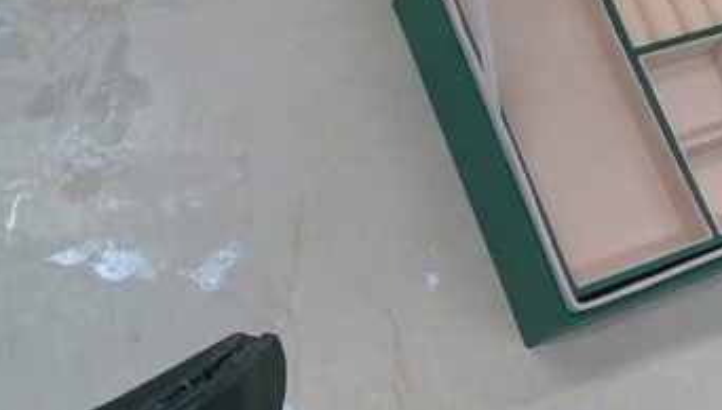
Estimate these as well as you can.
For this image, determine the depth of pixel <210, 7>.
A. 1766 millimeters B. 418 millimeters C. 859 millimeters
B.
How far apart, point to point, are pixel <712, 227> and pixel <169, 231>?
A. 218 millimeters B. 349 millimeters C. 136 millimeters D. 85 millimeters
A.
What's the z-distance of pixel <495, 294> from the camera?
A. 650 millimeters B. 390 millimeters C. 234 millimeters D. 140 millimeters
B.
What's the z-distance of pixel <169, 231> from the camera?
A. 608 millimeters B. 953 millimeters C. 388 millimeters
C.
